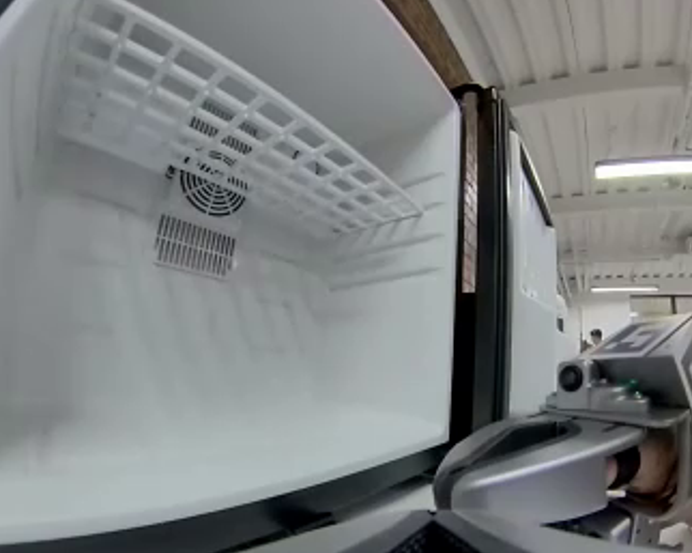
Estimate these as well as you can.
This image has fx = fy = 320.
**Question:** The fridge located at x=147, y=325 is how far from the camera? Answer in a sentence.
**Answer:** From where the picture was taken, the fridge located at x=147, y=325 is about 306 mm away.

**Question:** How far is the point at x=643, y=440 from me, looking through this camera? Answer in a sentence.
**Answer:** In camera coordinates, the point at x=643, y=440 has a depth of 100 mm.

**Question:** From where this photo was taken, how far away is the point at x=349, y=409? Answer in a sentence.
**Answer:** Seen from the camera, the point at x=349, y=409 lies at a depth of 393 mm.

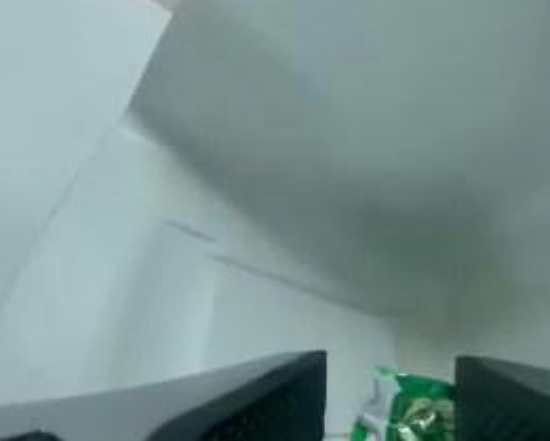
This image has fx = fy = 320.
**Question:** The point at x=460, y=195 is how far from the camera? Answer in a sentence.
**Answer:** From where the picture was taken, the point at x=460, y=195 is about 156 mm away.

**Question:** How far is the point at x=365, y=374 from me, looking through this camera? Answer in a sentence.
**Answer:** In camera coordinates, the point at x=365, y=374 has a depth of 139 mm.

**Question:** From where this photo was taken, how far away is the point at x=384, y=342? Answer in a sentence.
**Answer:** Seen from the camera, the point at x=384, y=342 lies at a depth of 153 mm.

